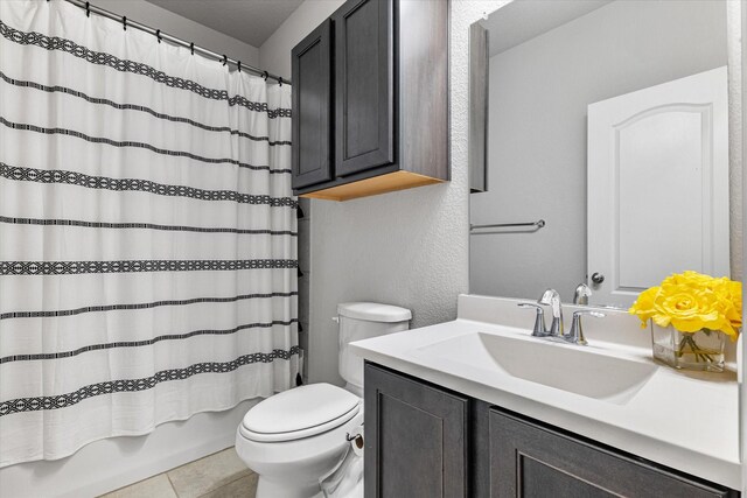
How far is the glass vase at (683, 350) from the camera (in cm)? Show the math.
Edges: (651, 343), (724, 353)
Physical size ~ 15.2 cm
Apparent size = sqrt((724 - 651)**2 + (353 - 343)**2) = 74 px
Focal length ~ 350 px
Depth = focal length * physical size / apparent size = 350 * 15.2 / 74 = 71.9 cm
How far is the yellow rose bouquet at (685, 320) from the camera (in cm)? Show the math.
Edges: (628, 311), (742, 311)
Physical size ~ 23.2 cm
Apparent size = 742 - 628 = 114 px
Depth = focal length * physical size / apparent size = 350 * 23.2 / 114 = 71.2 cm
